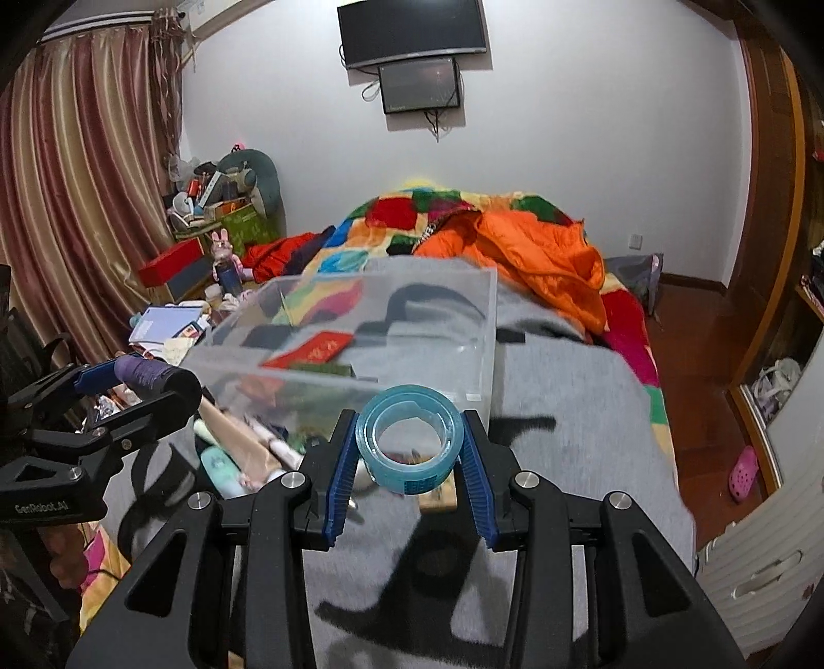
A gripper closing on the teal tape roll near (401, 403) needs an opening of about 1.5 inches.
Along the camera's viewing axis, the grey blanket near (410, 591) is 5.5 inches out.
